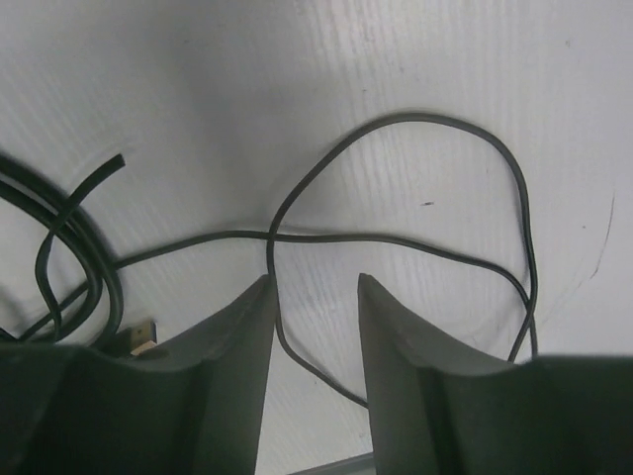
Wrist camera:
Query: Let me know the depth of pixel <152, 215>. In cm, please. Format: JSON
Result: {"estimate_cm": 15.6}
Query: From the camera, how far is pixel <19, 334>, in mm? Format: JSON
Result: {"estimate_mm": 180}
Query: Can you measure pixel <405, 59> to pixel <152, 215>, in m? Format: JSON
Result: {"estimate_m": 0.113}
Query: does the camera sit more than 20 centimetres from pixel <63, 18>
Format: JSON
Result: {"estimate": false}
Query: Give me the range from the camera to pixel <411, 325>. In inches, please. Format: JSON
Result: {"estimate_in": 3.7}
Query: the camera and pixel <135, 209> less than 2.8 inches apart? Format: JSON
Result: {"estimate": false}
